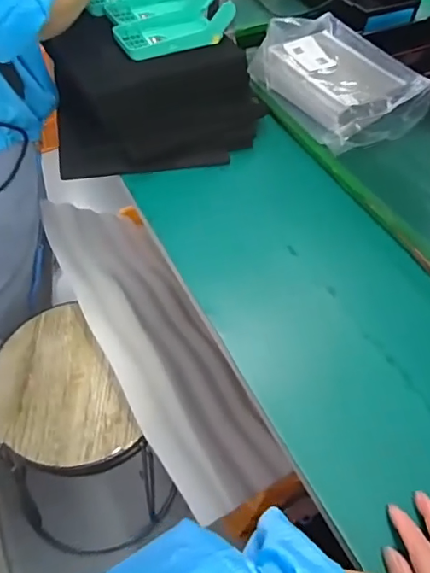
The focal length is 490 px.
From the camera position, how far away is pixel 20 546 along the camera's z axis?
3.528 feet

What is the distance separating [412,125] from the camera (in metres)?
0.783

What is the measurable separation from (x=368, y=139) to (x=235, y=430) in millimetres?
493

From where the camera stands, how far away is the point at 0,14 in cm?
42.6

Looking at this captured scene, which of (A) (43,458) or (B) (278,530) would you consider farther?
(A) (43,458)

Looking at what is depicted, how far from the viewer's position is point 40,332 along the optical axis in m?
0.838

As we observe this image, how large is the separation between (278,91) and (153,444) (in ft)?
1.892

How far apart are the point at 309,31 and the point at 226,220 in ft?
1.406

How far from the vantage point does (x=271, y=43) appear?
81.0 cm

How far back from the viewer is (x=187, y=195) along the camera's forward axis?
69.5cm

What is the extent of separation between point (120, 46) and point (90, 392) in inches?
20.64

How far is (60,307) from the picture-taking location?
0.869m

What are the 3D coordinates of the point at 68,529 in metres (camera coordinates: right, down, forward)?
(-0.308, 0.501, 1.085)

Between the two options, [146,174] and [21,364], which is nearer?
[146,174]

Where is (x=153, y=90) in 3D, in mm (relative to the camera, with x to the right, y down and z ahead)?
(-89, -281, 678)

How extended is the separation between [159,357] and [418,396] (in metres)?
0.410

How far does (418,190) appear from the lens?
0.750 metres

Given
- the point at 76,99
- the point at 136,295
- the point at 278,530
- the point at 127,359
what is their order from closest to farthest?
the point at 278,530, the point at 76,99, the point at 127,359, the point at 136,295

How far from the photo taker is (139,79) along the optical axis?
0.669 m

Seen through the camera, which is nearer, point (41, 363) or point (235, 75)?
point (235, 75)

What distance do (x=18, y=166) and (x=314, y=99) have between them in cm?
46.8

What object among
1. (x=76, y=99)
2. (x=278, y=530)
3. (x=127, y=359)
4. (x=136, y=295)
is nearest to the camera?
(x=278, y=530)

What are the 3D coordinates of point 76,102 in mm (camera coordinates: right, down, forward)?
(-198, -263, 677)
